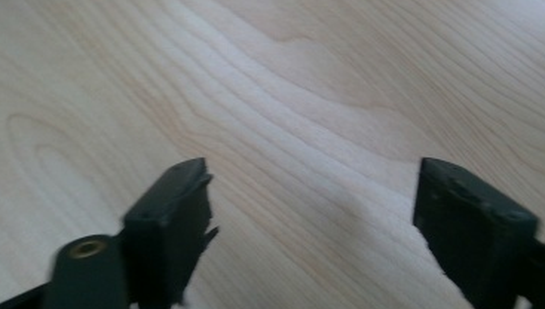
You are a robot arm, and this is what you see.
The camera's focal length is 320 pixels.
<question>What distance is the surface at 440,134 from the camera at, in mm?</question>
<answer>Somewhere near 147 millimetres.</answer>
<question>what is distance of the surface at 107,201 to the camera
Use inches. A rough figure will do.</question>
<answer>Around 6 inches.</answer>
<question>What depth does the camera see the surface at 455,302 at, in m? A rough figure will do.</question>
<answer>Somewhere near 0.13 metres.</answer>
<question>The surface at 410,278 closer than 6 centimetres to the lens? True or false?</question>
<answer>False</answer>
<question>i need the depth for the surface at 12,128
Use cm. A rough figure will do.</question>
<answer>About 16 centimetres.</answer>
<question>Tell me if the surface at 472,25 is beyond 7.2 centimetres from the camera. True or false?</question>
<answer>True</answer>
